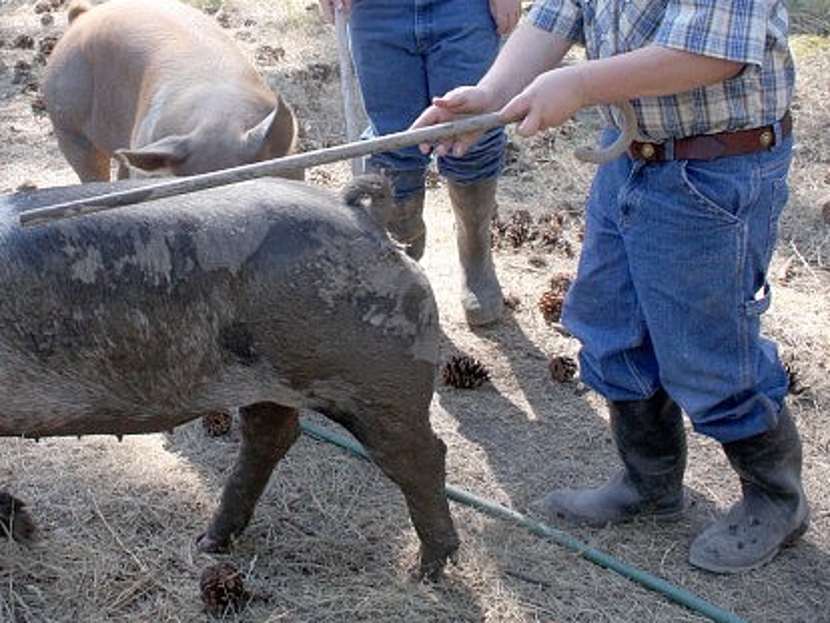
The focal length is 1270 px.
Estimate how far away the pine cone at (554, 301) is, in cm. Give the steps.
Endpoints: (562, 272), (548, 323)
Real span ≈ 21.7 cm
Span in the image = √((562 - 548)² + (323 - 272)²) = 53 px
Depth = focal length × real span / span in the image = 1270 × 21.7 / 53 = 520.0 cm
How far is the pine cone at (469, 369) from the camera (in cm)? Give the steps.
Endpoints: (442, 376), (491, 376)
Real span ≈ 18.4 cm
Span in the image = 491 - 442 = 49 px
Depth = focal length × real span / span in the image = 1270 × 18.4 / 49 = 476.9 cm
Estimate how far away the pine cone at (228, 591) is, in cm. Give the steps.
Endpoints: (223, 561), (223, 614)
Real span ≈ 14.3 cm
Span in the image = 614 - 561 = 53 px
Depth = focal length × real span / span in the image = 1270 × 14.3 / 53 = 342.7 cm
